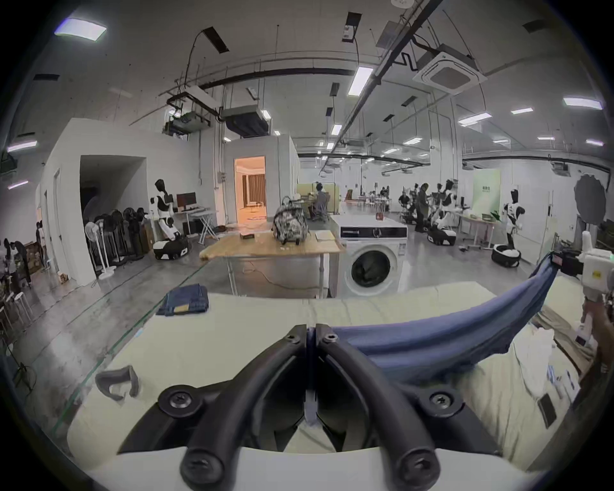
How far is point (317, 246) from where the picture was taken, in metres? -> 1.249 m
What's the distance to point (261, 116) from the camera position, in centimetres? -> 438.6 cm
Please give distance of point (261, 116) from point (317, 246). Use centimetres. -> 515.5 cm
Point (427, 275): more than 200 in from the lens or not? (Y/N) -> N
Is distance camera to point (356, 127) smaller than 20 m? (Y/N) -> Y
